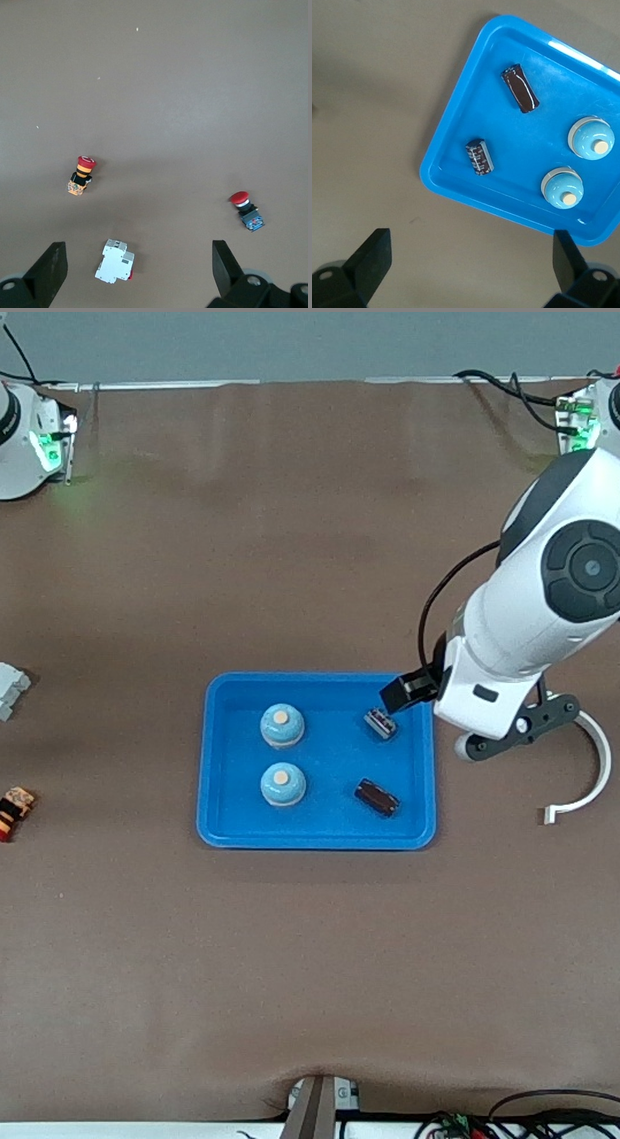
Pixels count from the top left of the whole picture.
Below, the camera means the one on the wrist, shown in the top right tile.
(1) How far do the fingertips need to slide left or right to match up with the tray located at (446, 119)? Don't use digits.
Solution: left by five centimetres
